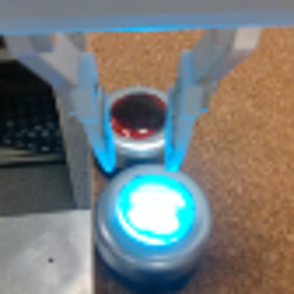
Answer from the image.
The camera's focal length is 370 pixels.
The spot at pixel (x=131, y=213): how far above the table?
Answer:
Its height is 44 mm.
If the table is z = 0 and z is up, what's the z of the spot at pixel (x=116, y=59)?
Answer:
It's 0 mm up.
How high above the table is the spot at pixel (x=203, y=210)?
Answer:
It's 40 mm up.
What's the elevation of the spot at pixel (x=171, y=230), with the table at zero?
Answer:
Its height is 42 mm.
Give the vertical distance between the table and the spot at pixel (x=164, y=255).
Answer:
It's 39 mm up.
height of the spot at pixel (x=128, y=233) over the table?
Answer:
Its height is 42 mm.
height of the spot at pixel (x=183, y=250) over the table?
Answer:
Its height is 38 mm.
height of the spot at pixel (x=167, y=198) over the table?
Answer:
Its height is 43 mm.
